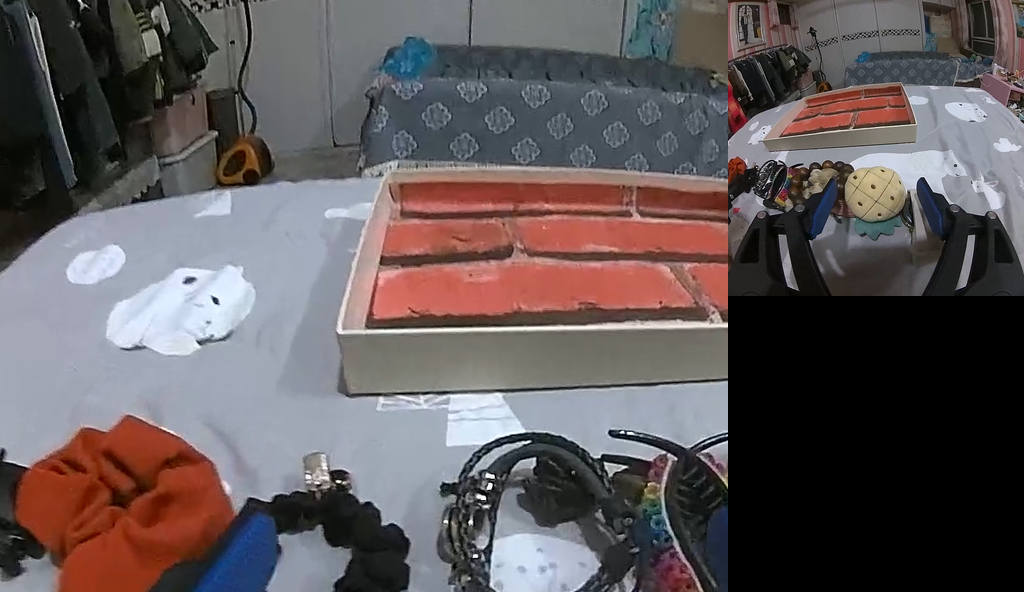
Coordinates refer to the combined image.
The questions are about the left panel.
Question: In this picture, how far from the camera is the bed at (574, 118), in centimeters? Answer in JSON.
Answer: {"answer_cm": 137.3}

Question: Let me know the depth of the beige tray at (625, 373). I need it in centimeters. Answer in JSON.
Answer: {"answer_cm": 21.6}

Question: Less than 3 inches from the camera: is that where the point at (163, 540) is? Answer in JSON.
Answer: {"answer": false}

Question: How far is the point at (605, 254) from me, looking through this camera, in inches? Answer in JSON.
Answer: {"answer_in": 13.1}

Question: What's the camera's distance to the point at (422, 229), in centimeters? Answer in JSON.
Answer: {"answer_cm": 39.0}

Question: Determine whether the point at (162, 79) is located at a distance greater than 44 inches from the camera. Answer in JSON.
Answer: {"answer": true}

